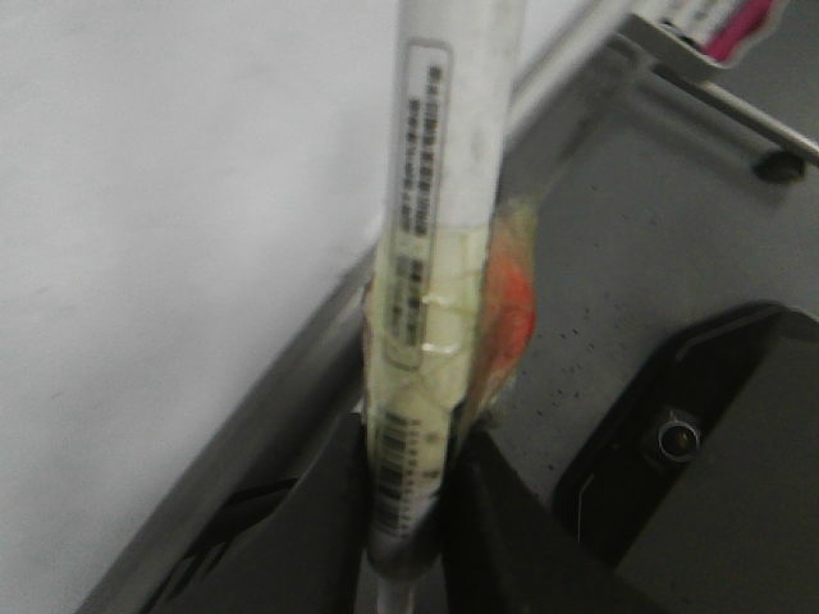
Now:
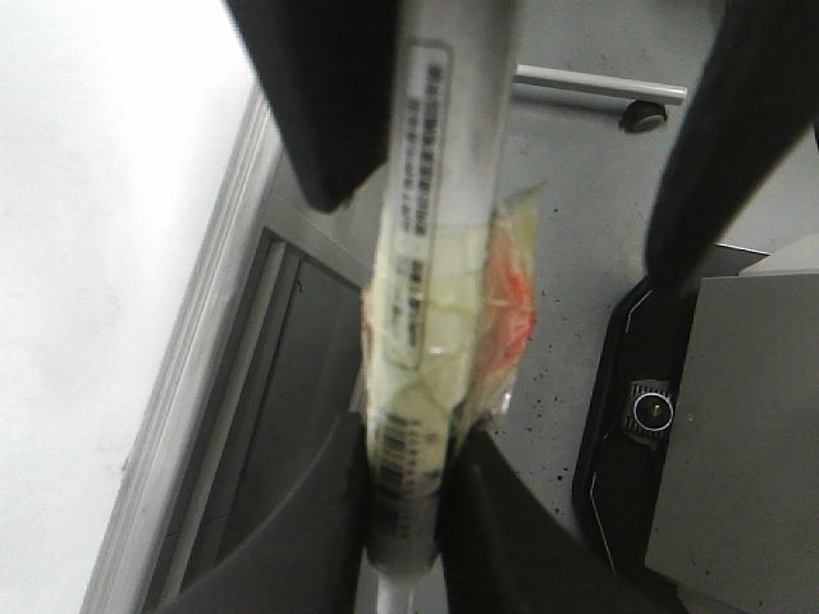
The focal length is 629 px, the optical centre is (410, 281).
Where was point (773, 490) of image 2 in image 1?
[792, 556]
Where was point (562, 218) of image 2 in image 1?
[653, 226]
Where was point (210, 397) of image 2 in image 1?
hidden
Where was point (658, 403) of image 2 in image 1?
[687, 436]
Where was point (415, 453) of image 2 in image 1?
moved
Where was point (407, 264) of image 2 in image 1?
moved
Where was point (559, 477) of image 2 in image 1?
[550, 465]
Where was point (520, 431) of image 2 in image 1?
[530, 409]
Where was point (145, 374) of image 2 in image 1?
hidden
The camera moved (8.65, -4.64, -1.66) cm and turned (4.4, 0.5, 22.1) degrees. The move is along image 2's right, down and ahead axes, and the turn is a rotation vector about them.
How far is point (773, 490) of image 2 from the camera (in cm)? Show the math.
In image 1: (792, 556)
Lens distortion: small
With the camera's turn undone = (792, 556) rotated by (-4.4, -0.5, -22.1) degrees = (881, 443)
Disparity in x = 881 - 773 = 108 px
Pixels from centre = 881 - 410 = 471 px
Depth = (focal length * move right - pixels from centre * move ahead) / disparity = (629 * 8.65 - 471 * (-1.66)) / 108 = (5440.85 - (-781.86)) / 108 = 6222.71 / 108 = 57.6 cm
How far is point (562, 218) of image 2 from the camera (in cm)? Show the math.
In image 1: (653, 226)
Lens distortion: small
With the camera's turn undone = (653, 226) rotated by (-4.4, -0.5, -22.1) degrees = (616, 188)
Disparity in x = 616 - 562 = 54 px
Pixels from centre = 616 - 410 = 206 px
Depth = (focal length * move right - pixels from centre * move ahead) / disparity = (629 * 8.65 - 206 * (-1.66)) / 54 = (5440.85 - (-341.96)) / 54 = 5782.81 / 54 = 107.1 cm
